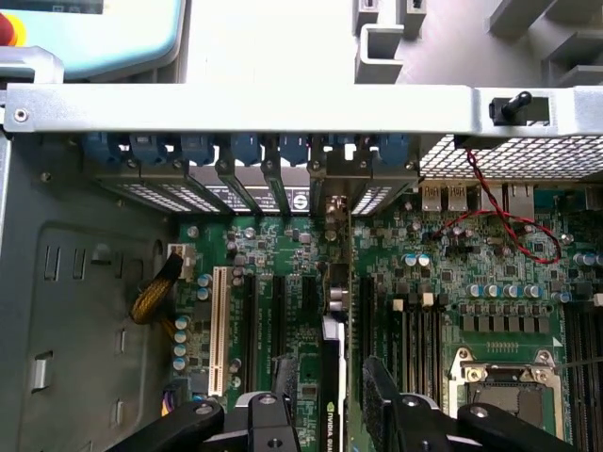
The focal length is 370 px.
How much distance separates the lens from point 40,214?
0.465ft

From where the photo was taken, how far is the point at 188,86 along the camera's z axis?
0.123 m

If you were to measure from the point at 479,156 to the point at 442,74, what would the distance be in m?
0.136

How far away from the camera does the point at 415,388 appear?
25.3 cm

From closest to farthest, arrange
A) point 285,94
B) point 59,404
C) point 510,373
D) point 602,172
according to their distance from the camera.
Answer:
1. point 285,94
2. point 59,404
3. point 602,172
4. point 510,373

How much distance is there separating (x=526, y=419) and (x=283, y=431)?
239 mm

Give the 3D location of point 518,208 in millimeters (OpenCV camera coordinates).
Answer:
(142, -14, 240)

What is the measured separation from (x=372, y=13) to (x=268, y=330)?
0.248 m

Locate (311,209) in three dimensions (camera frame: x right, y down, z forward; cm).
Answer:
(0.7, -1.4, 24.6)

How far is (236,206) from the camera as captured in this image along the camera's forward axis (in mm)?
251

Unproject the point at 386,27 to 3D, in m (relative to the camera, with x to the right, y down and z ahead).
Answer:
(0.061, -0.143, 0.260)

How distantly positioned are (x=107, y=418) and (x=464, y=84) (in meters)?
0.334

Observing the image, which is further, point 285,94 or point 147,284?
point 147,284

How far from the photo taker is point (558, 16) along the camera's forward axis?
295mm

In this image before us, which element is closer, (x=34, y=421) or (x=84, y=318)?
(x=34, y=421)

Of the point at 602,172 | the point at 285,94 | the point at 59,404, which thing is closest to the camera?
the point at 285,94

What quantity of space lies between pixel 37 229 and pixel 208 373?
0.159 metres

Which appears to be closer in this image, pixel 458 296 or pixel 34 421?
pixel 34 421

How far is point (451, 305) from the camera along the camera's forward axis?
0.261 metres

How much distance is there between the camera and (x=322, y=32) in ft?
1.009

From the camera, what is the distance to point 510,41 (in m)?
0.298

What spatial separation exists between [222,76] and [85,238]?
0.186 meters

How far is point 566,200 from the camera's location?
0.862ft
